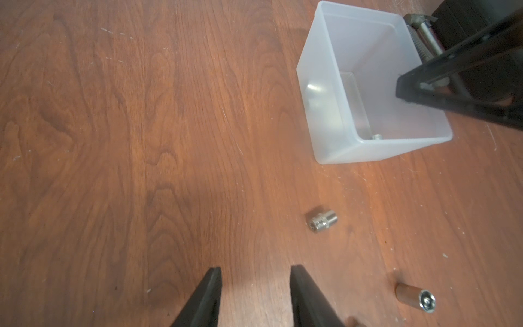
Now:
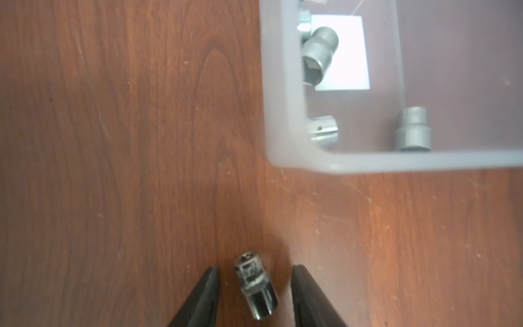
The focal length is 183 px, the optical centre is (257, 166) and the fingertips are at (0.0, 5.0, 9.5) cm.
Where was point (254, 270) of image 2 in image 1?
[323, 219]
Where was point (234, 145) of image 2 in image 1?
[299, 155]
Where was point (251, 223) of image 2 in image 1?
[312, 192]
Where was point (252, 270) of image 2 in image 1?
[323, 219]
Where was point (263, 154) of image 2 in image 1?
[314, 159]
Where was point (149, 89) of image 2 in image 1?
[257, 130]
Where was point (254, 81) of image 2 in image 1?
[303, 126]
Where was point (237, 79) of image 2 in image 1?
[296, 125]
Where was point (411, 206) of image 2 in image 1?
[385, 182]
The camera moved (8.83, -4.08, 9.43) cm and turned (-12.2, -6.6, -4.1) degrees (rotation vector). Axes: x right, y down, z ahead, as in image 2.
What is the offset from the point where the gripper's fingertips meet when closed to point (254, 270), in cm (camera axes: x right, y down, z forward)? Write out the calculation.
Match in image 1: (323, 219)
Lens distortion: small
Without the rotation = (323, 219) rotated by (12.2, 6.6, 4.1) degrees = (342, 185)
Parallax in x = 342 − 254 = 88 px
Pixels from centre = 342 − 257 = 85 px
Depth = (focal length × move right − pixels from centre × move ahead) / parallax = (183 × 8.83 − 85 × 9.43) / 88 = (1615.89 − 801.55) / 88 = 814.34 / 88 = 9.3 cm
Right of the camera ≈ -0.2 cm
Down from the camera ≈ 4.9 cm
Offset = (right, down, depth) − fingertips = (-0.2, 4.9, 9.3) − (0.0, 5.0, 9.5) = (-0.2, -0.1, -0.2) cm
Between the fingers? yes
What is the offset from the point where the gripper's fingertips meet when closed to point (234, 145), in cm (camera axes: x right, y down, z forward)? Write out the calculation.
Match in image 1: (299, 155)
Lens distortion: small
Without the rotation = (299, 155) rotated by (12.2, 6.6, 4.1) degrees = (326, 118)
Parallax in x = 326 − 234 = 92 px
Pixels from centre = 326 − 257 = 69 px
Depth = (focal length × move right − pixels from centre × move ahead) / parallax = (183 × 8.83 − 69 × 9.43) / 92 = (1615.89 − 650.67) / 92 = 965.22 / 92 = 10.5 cm
Right of the camera = (x − centre x) × depth / focal length = (234 − 257) × 10.5 / 183 = -1.3 cm
Down from the camera = (y − centre y) × depth / focal length = (145 − 166) × 10.5 / 183 = -1.2 cm
Offset = (right, down, depth) − fingertips = (-1.3, -1.2, 10.5) − (0.0, 5.0, 9.5) = (-1.3, -6.2, 1.0) cm
Between the fingers? no
